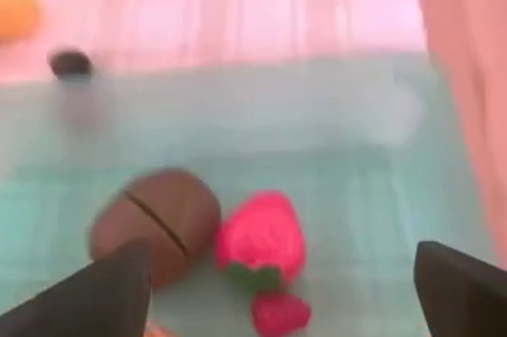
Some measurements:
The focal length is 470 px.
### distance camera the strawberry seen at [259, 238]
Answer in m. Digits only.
0.204

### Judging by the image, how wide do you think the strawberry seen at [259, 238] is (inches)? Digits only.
1.6

